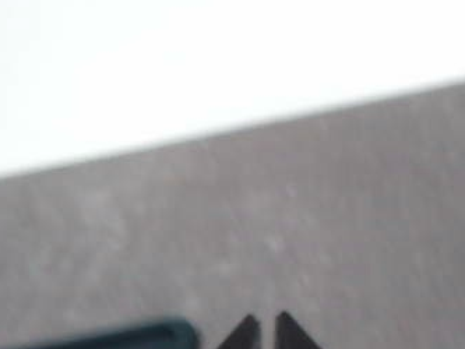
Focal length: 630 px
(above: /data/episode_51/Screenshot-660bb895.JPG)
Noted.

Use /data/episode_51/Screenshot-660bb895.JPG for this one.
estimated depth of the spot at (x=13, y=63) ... 73.2 cm
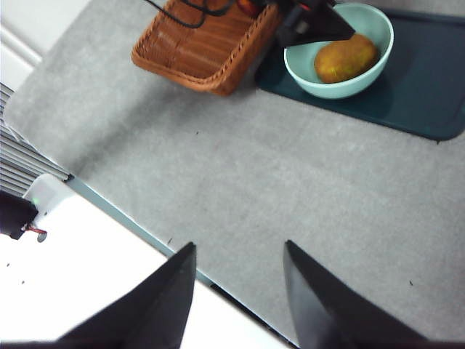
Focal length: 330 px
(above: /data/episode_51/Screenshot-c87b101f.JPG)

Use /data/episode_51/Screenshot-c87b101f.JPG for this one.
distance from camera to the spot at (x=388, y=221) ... 33.4 cm
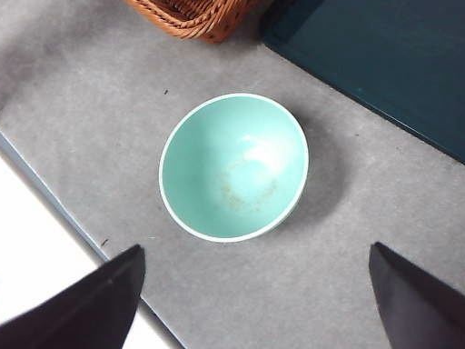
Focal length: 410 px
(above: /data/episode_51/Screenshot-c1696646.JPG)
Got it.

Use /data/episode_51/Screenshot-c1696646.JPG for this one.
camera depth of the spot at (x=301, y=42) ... 38.6 cm
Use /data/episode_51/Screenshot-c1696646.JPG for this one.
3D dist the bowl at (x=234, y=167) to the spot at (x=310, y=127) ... 7.8 cm
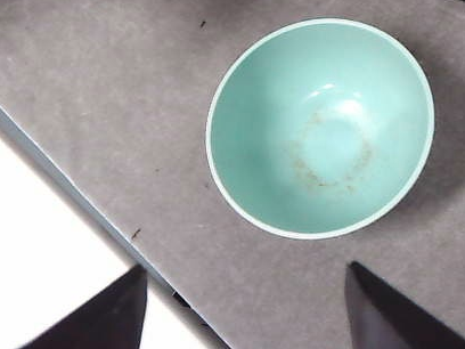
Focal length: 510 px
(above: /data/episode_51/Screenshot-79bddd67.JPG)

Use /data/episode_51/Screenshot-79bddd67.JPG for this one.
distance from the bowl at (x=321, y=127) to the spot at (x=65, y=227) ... 19.8 cm
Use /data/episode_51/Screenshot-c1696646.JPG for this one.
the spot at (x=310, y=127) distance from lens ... 36.2 cm
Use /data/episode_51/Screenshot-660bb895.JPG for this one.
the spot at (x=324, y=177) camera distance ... 58.7 cm
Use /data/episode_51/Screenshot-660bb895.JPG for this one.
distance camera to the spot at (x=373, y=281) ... 42.9 cm
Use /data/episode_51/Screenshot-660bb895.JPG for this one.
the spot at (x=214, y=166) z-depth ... 67.4 cm
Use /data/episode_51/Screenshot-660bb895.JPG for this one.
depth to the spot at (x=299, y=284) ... 44.8 cm
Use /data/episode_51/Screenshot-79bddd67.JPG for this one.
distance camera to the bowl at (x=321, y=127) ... 32.1 cm
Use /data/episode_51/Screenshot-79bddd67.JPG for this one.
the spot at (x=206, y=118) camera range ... 35.6 cm
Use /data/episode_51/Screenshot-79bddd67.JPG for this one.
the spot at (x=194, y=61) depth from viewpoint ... 37.0 cm
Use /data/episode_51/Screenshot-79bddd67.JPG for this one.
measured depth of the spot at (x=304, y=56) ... 30.2 cm
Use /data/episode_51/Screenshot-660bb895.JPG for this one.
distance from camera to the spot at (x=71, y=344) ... 44.3 cm
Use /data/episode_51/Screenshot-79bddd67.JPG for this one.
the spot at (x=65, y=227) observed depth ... 37.9 cm
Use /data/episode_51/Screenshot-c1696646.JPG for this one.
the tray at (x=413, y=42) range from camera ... 34.8 cm
